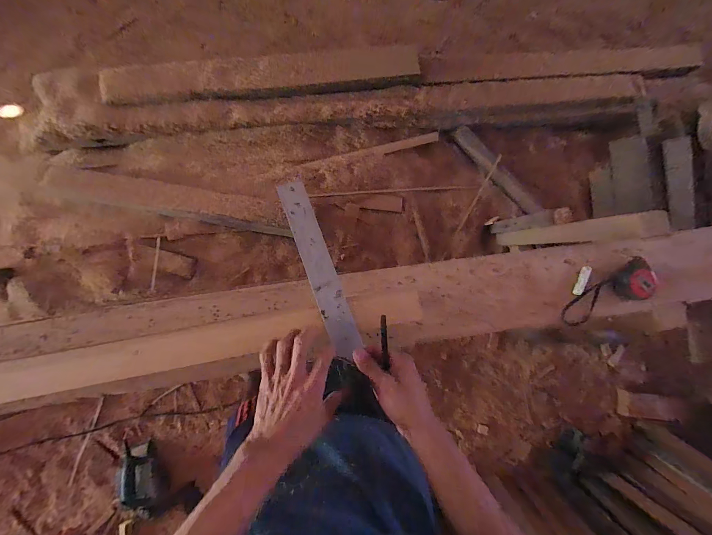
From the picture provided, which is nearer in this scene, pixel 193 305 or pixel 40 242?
pixel 193 305

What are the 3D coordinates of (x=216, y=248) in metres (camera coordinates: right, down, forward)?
(-0.529, -0.071, 1.166)

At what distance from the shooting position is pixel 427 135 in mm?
1276

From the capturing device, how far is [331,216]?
1268 millimetres

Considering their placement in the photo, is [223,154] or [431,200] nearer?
[223,154]

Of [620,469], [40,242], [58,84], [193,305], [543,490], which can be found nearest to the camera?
[193,305]

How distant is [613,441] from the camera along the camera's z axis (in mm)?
1414

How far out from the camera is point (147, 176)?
115.9cm

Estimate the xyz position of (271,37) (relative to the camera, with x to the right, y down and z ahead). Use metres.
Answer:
(-0.399, -1.084, 1.451)

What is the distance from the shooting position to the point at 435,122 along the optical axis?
1248mm

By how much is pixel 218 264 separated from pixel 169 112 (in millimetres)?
557

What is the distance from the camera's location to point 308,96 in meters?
1.148

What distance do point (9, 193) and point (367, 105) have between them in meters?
1.374

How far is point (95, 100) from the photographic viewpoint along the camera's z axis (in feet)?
3.389

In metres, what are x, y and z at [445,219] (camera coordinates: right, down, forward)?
(0.391, -0.209, 1.335)

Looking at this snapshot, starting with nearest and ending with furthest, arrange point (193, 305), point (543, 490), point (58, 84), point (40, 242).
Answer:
point (193, 305) < point (58, 84) < point (40, 242) < point (543, 490)

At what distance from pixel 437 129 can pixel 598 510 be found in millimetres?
1594

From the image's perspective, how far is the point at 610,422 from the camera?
1.414 metres

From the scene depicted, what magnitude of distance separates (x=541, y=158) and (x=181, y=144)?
1638 mm

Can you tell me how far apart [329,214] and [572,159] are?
1.223 m

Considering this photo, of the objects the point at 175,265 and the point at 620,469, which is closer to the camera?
the point at 175,265

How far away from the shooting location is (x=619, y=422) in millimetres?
1392

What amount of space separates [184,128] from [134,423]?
44.25 inches
